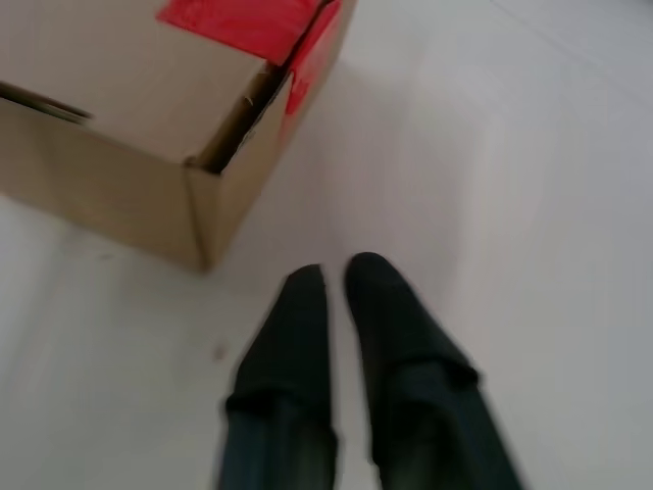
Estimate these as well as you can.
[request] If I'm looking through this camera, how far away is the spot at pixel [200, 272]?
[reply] 14.0 cm
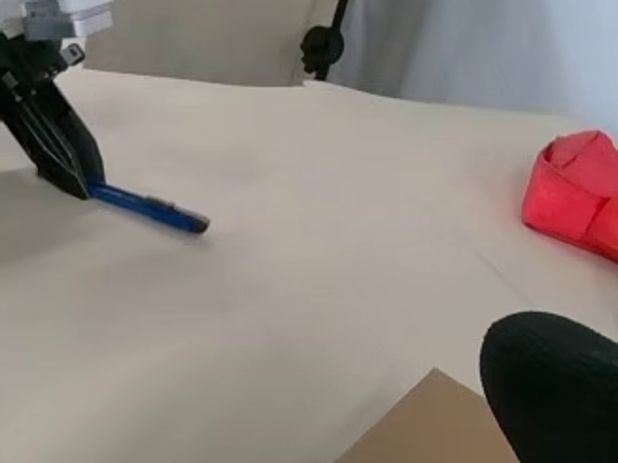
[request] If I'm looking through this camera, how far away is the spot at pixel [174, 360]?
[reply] 34.4 cm
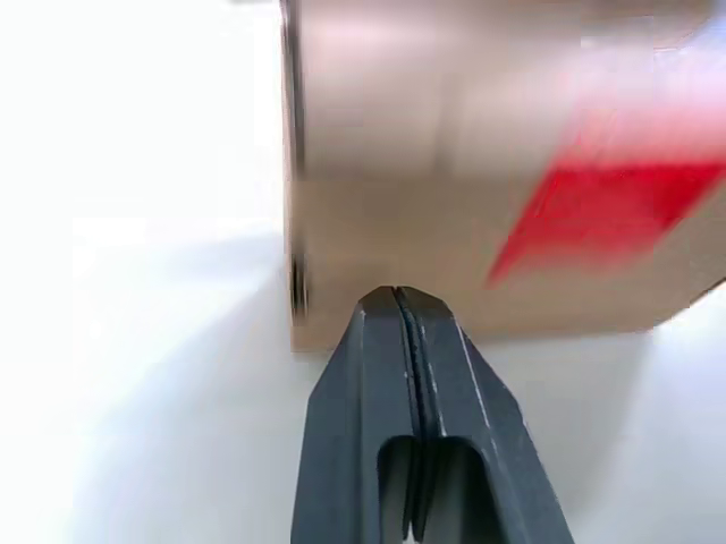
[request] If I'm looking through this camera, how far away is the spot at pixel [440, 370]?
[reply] 6.6 cm
